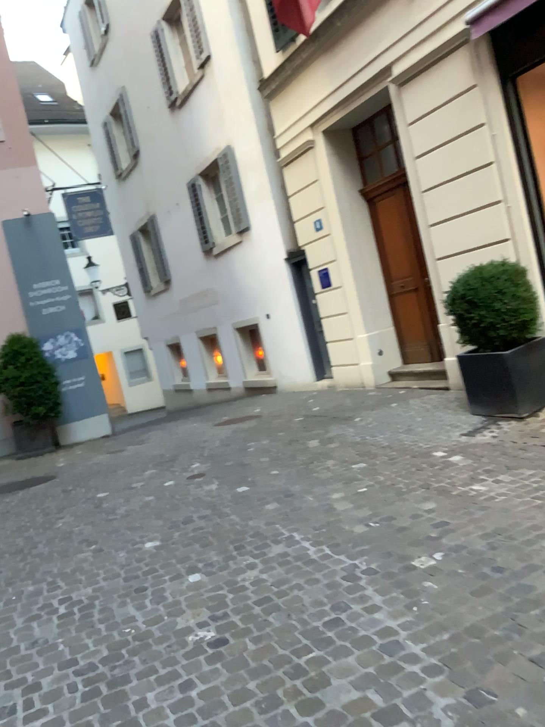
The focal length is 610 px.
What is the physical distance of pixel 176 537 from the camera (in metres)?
3.91

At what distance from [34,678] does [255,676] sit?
3.13 feet

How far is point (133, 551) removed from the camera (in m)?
3.79

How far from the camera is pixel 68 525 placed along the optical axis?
4664 mm

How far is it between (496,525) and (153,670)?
192 centimetres

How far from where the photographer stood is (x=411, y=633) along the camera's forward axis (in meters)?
2.36

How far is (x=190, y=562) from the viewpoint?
3430 millimetres

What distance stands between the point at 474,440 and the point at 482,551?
6.83ft

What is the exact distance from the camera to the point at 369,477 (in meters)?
4.54

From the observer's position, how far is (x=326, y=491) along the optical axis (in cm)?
438

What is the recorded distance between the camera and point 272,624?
259 cm

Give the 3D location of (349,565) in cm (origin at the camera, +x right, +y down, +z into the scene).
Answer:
(39, 105, 306)

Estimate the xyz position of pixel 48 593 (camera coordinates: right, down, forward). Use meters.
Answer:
(-1.23, 1.31, 3.35)

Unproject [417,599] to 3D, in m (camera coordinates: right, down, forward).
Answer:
(0.63, 1.05, 2.62)

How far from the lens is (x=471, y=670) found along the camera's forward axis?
2090 mm
